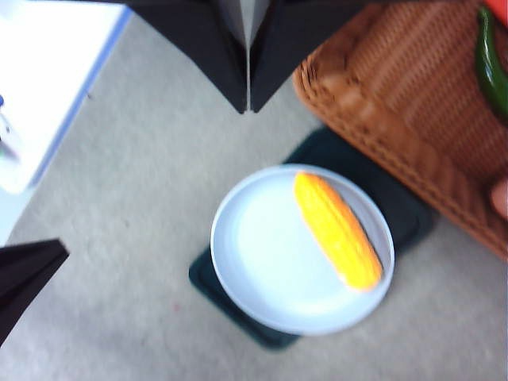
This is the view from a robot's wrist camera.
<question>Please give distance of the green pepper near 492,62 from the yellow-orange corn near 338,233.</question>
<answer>Taking depth into account, the green pepper near 492,62 and the yellow-orange corn near 338,233 are 20.4 cm apart.</answer>
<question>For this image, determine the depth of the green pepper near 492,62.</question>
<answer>The distance between the lens and the green pepper near 492,62 is 30.5 cm.</answer>
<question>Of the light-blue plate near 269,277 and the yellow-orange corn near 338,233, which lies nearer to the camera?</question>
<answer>Between the yellow-orange corn near 338,233 and the light-blue plate near 269,277, the nearer to the camera turns out to be the yellow-orange corn.</answer>
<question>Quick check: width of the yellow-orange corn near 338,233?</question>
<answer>Edge to edge, the yellow-orange corn near 338,233 spans 4.8 cm.</answer>
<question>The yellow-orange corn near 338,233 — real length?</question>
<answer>The real-world length of the yellow-orange corn near 338,233 comes to approximately 15.0 cm.</answer>
